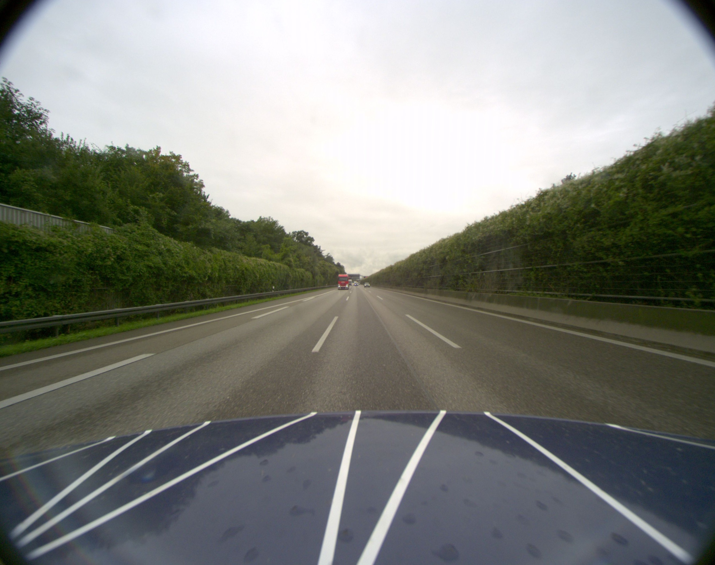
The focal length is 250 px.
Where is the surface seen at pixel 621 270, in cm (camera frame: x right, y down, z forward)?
(655, -38, 627)

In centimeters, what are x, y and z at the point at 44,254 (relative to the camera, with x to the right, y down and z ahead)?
(-1059, -102, 845)

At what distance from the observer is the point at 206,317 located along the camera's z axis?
13.6m

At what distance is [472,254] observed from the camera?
1559cm

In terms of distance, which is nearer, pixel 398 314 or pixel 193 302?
pixel 398 314

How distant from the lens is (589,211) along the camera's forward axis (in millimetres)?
7322

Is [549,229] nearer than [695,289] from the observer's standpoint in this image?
No

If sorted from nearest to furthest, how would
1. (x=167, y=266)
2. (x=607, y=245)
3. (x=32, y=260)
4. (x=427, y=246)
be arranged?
(x=607, y=245) → (x=32, y=260) → (x=167, y=266) → (x=427, y=246)

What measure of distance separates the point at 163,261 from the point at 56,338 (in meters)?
6.25

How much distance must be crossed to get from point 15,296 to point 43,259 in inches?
55.6

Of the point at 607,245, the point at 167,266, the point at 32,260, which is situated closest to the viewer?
the point at 607,245

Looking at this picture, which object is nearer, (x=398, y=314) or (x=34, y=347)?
(x=34, y=347)

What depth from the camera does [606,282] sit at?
23.8 ft

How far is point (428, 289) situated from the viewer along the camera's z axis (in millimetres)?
24182

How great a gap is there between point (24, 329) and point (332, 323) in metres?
8.88

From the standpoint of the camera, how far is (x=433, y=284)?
21.8 meters

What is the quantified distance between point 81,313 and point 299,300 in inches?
631

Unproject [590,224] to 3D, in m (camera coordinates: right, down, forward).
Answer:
(7.11, -1.87, 7.70)

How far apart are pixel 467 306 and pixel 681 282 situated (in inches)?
353

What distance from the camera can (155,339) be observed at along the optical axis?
8.33 m

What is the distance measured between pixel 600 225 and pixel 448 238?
13.3 m

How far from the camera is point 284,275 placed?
3734cm

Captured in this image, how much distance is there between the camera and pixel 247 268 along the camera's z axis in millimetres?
23465
